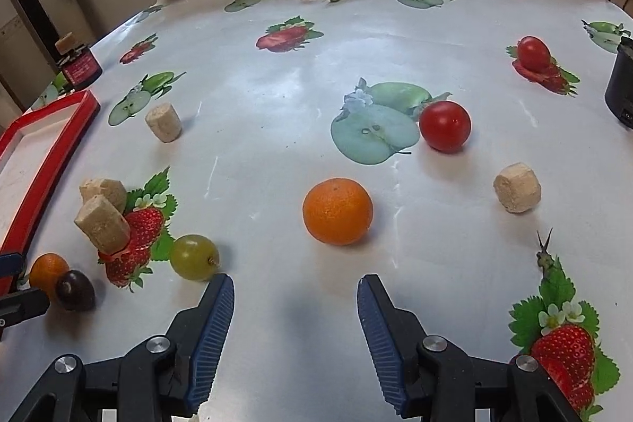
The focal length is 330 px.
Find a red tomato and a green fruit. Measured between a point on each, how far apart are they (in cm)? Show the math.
Red tomato: pixel (445, 123), depth ≈ 17.5 cm
Green fruit: pixel (194, 257), depth ≈ 16.2 cm
Gap across the image ≈ 15.9 cm
Depth gap = 17.5 − 16.2 = 1.3 cm
Total distance = √(gap across the image² + depth gap²) = √(15.9² + 1.3²) = 16.0 cm
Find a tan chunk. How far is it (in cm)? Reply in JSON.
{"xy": [100, 221], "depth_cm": 18.5}
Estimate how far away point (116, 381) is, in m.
0.064
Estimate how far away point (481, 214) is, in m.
0.160
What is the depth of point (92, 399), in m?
0.060
